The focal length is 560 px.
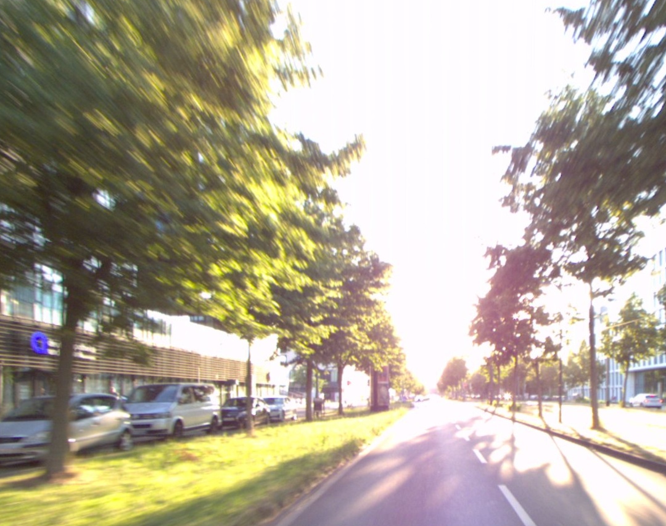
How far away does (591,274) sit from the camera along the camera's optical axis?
16.6 meters

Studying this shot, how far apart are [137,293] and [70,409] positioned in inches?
96.4

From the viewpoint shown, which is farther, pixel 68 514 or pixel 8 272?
pixel 8 272

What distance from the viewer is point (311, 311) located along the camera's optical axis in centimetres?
1986

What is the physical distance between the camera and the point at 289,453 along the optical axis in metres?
13.6

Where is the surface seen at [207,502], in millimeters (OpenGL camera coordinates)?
(-1777, -3416, -7911)

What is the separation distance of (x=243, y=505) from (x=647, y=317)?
46.5 metres

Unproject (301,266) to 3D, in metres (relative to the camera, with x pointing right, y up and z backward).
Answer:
(-0.44, -0.11, -9.75)

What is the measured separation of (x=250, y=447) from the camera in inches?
626

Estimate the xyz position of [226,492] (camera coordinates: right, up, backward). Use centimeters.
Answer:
(-165, -356, -862)

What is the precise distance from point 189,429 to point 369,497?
1149cm

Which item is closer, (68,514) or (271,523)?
(271,523)

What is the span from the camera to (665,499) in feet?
22.9

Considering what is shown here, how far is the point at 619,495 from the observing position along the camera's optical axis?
24.4 feet

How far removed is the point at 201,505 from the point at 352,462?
604 cm

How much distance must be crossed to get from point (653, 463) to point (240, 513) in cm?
768

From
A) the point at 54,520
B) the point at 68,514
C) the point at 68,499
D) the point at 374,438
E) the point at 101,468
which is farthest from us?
the point at 374,438

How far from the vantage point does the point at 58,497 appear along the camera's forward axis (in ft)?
29.0

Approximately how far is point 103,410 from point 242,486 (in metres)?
7.55

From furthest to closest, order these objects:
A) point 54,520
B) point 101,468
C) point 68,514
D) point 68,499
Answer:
point 101,468 → point 68,499 → point 68,514 → point 54,520

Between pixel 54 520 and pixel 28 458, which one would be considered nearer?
pixel 54 520

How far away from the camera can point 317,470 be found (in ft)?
34.9

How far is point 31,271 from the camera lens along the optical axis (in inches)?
354
